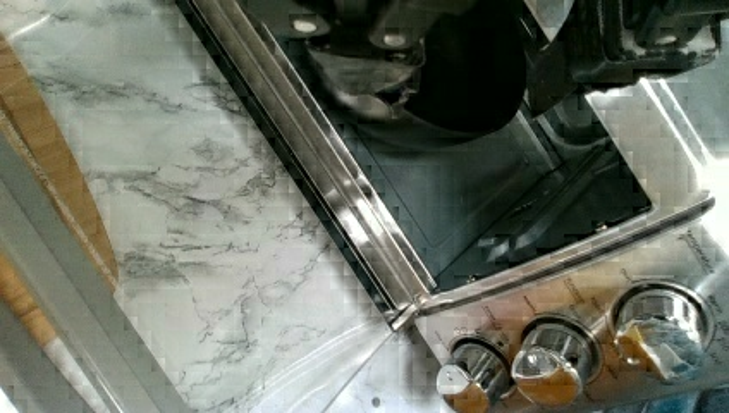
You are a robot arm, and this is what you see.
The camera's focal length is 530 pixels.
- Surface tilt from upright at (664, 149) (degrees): 18
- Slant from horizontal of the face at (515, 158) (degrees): 3
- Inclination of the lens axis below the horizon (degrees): 54
